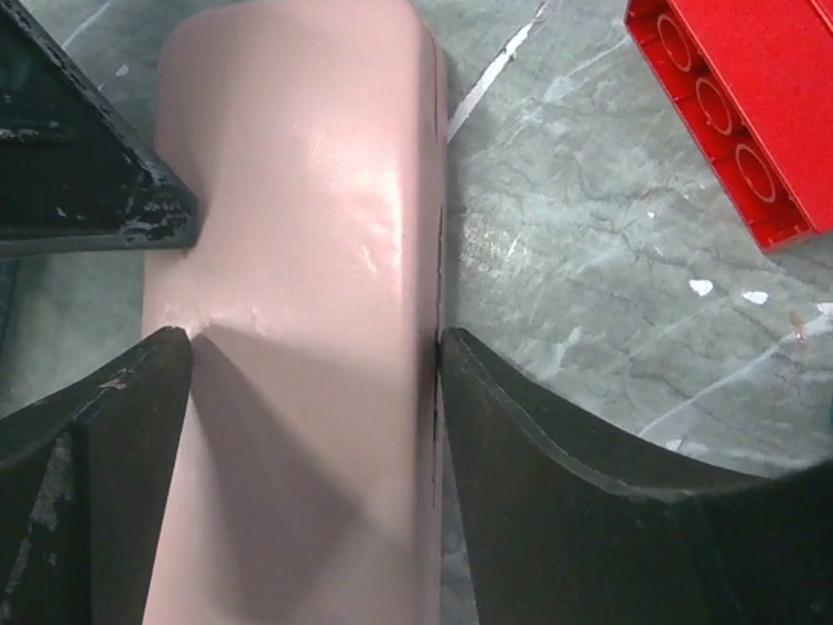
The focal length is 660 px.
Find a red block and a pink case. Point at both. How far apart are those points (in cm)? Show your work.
Red block: at (795, 17), depth ≈ 11.8 cm
Pink case: at (298, 76), depth ≈ 15.1 cm
Offset in the image plane ≈ 9.2 cm
Depth offset = 15.1 - 11.8 = 3.3 cm
Total distance = √(offset in the image plane² + depth offset²) = √(9.2² + 3.3²) = 9.8 cm
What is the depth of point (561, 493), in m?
0.067
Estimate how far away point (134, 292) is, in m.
0.197
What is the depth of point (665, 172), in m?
0.153
